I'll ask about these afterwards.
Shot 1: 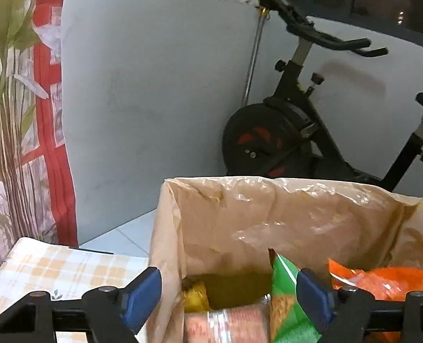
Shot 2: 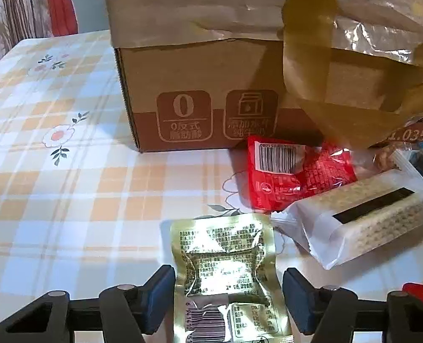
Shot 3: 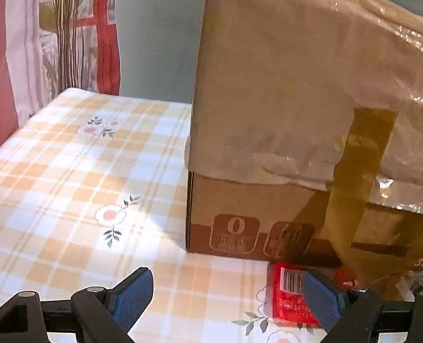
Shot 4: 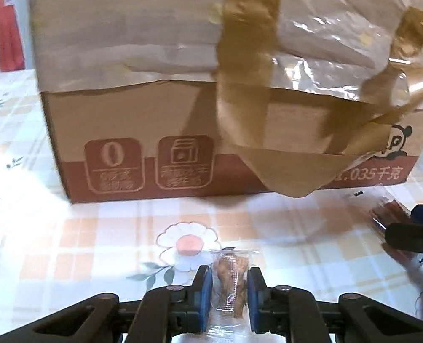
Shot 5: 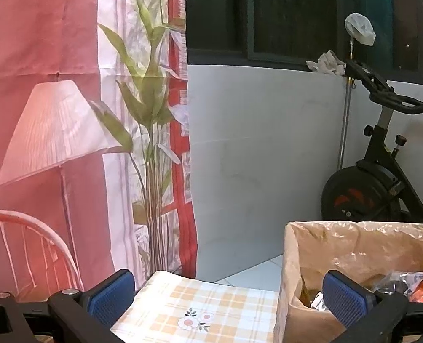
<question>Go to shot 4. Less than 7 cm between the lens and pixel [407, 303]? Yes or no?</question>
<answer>No.</answer>
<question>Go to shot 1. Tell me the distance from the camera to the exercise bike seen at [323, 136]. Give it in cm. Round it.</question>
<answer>About 123 cm.</answer>
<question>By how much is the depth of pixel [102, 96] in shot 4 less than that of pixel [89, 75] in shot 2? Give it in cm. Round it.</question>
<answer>17 cm.</answer>
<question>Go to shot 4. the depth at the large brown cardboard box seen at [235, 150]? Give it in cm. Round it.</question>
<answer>About 17 cm.</answer>
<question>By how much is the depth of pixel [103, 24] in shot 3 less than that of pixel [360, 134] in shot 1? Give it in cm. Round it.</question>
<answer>70 cm.</answer>
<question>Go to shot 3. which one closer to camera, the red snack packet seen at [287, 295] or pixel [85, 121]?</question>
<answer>The red snack packet seen at [287, 295].</answer>
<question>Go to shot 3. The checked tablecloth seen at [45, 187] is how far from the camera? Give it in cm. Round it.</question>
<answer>About 31 cm.</answer>
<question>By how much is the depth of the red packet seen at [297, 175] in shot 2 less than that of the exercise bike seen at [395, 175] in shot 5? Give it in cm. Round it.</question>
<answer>104 cm.</answer>
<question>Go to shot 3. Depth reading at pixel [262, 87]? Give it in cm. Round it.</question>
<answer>About 17 cm.</answer>
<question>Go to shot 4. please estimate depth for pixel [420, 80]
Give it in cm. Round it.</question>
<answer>About 16 cm.</answer>
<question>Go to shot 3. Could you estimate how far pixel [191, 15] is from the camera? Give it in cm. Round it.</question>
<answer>About 116 cm.</answer>
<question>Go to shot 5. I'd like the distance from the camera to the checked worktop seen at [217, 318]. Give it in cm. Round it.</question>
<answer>About 54 cm.</answer>
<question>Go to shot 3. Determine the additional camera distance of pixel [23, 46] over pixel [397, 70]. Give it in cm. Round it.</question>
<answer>About 27 cm.</answer>
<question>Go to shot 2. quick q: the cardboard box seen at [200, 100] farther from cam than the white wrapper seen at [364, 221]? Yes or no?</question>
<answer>Yes.</answer>
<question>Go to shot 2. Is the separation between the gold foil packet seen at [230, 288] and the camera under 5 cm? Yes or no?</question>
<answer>No.</answer>
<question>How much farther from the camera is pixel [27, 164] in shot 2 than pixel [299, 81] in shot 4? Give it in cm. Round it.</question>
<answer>6 cm.</answer>
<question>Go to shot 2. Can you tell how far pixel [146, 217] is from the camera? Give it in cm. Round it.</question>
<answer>About 19 cm.</answer>
